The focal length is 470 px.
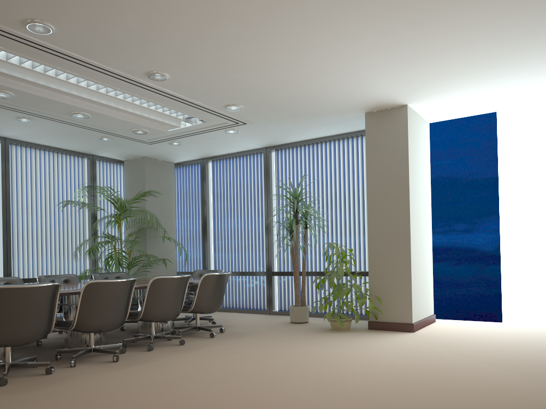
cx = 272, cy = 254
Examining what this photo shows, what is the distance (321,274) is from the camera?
26.1 ft

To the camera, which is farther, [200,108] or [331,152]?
[331,152]

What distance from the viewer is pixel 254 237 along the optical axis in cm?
881

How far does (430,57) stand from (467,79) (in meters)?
0.91

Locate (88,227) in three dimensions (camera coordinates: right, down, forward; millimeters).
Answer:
(-3458, -514, 8825)

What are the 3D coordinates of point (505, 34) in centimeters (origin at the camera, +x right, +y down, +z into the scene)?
(213, -202, 431)

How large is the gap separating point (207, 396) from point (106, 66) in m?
3.48

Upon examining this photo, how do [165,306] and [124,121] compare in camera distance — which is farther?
[124,121]

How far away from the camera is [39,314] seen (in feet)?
13.7

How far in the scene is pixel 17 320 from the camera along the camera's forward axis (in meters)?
4.04

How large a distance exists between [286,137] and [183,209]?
3.08 meters

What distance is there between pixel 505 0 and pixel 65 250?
7549 millimetres

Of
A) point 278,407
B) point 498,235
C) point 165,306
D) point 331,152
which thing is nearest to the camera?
point 278,407

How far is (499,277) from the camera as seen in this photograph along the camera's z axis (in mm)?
30239

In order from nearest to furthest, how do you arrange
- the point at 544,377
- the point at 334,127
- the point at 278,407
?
the point at 278,407 < the point at 544,377 < the point at 334,127

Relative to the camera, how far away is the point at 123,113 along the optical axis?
607cm

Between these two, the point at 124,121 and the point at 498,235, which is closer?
the point at 124,121

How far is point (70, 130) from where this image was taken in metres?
7.15

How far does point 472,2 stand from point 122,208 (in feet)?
21.2

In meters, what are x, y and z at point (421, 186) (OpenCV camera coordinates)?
(2.13, -0.97, 6.75)

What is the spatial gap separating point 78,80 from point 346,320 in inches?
176

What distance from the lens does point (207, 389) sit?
3752mm

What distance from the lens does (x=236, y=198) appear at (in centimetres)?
910
